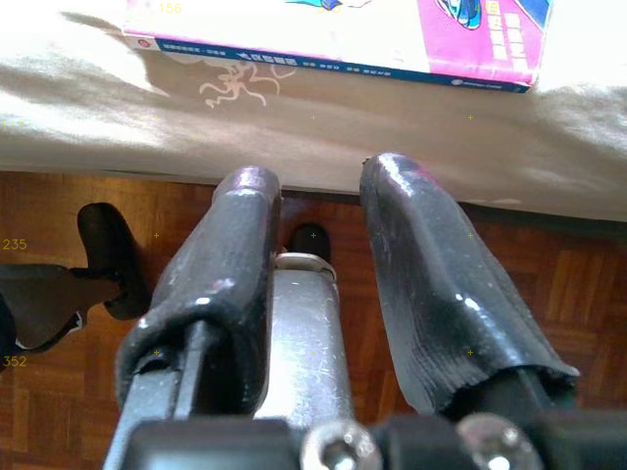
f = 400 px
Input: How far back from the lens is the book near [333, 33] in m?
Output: 0.211 m
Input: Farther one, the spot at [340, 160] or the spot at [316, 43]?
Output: the spot at [340, 160]
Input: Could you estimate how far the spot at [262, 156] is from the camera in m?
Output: 0.260 m
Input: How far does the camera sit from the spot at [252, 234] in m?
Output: 0.064 m
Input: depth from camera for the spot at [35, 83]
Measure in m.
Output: 0.241 m
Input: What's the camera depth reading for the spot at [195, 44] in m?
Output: 0.221 m
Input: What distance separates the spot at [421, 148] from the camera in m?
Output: 0.255 m
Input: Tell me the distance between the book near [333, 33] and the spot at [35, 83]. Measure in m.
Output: 0.186 m
